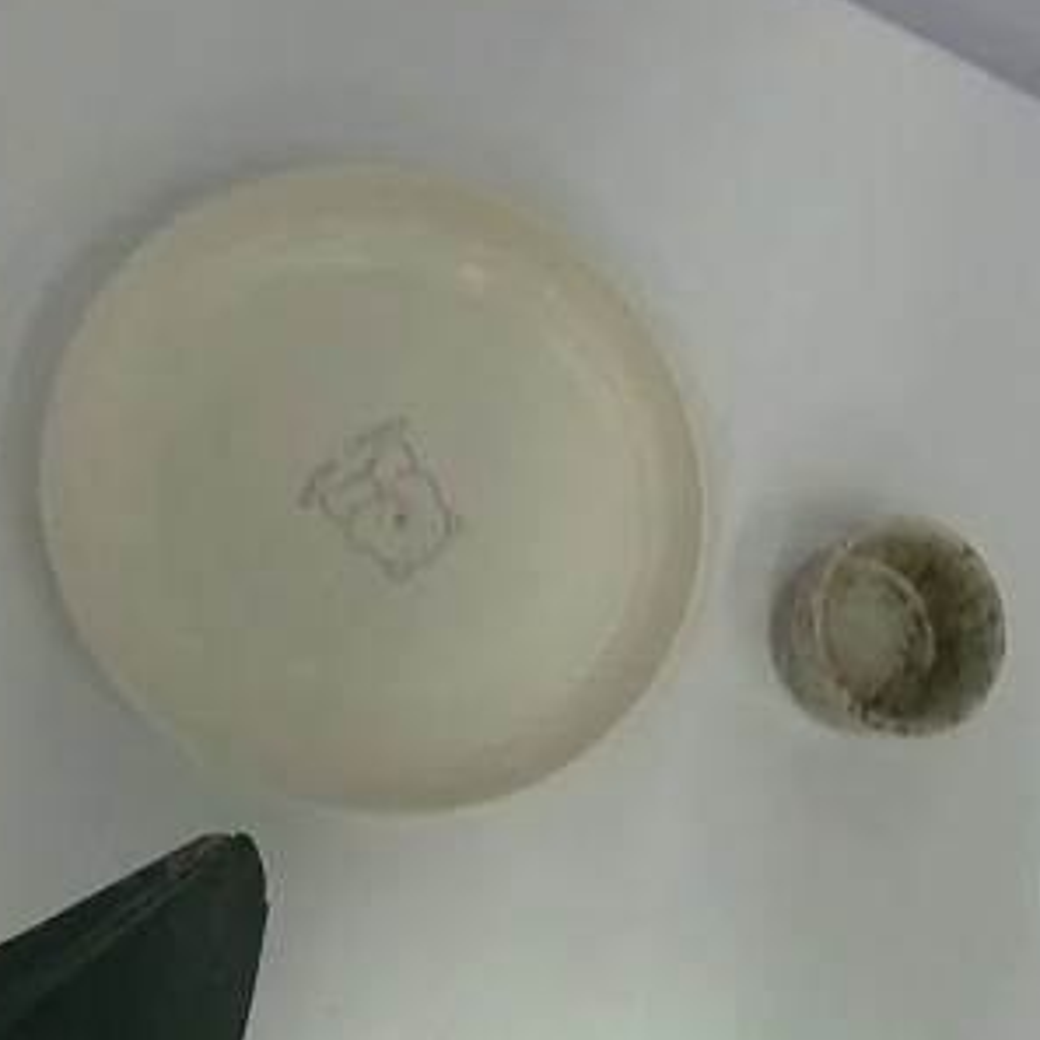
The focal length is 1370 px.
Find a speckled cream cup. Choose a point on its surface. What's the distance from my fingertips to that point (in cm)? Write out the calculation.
Where the fingertips would meet: at (650, 861), depth ≈ 14.9 cm
Speckled cream cup: at (891, 621), depth ≈ 48.3 cm
Forward = object depth - fingertip depth = 48.3 - 14.9 = 33.4 cm
Right of the fingertips ≈ 8.7 cm
Down from the fingertips ≈ -4.2 cm
Total distance = √(forward² + right² + down²) = √(33.4² + 8.7² + (-4.2)²) = 34.8 cm
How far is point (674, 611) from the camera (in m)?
0.453
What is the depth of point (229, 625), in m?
0.413
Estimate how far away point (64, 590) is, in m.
0.394
